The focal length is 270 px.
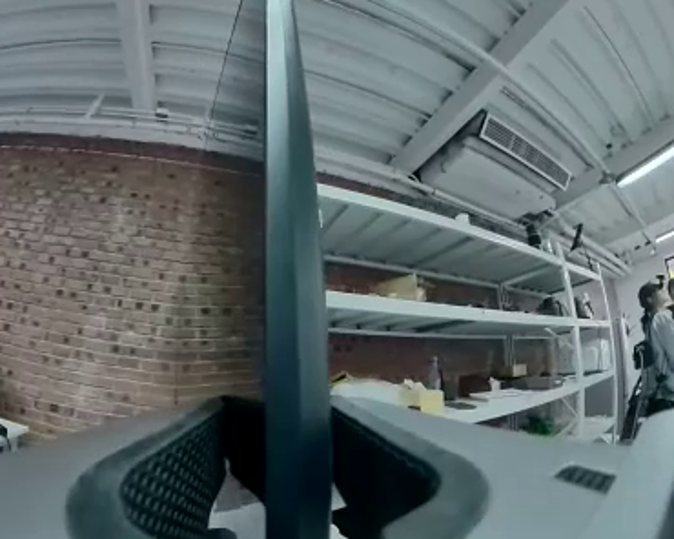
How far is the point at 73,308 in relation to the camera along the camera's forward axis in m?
0.972

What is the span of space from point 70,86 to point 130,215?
4.006 ft

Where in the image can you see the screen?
[296, 263]

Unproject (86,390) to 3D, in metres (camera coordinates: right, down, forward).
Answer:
(-1.158, 0.602, 0.903)

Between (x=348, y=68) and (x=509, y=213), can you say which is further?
(x=509, y=213)

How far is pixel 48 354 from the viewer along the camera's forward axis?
0.848 metres

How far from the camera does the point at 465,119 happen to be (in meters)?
1.681

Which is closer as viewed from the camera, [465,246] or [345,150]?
[465,246]

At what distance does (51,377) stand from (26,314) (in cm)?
37.0

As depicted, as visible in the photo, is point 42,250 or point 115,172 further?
point 115,172

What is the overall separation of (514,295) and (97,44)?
367.4 centimetres

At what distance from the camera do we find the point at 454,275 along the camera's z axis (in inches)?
81.24

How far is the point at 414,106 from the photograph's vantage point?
5.905 feet

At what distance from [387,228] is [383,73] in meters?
1.057

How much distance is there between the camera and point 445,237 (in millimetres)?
1404

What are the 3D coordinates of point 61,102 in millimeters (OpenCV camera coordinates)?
(-1973, -1297, 1203)

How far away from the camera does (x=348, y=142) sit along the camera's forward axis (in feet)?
6.917

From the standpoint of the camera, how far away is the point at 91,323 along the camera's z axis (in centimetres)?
100.2
